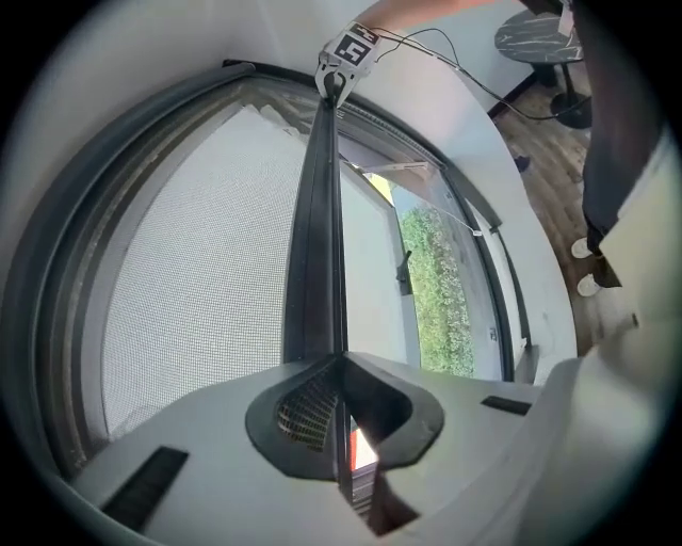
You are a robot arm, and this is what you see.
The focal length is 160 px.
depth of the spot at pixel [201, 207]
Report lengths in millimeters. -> 210 mm
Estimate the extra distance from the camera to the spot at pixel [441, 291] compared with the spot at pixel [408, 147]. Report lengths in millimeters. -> 2846 mm
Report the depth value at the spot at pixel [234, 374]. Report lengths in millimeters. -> 185 mm
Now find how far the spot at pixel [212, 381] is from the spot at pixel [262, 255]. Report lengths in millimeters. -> 215 mm
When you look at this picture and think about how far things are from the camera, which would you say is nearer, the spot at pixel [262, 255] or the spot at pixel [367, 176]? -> the spot at pixel [262, 255]
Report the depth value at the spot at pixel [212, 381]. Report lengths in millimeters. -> 160 mm
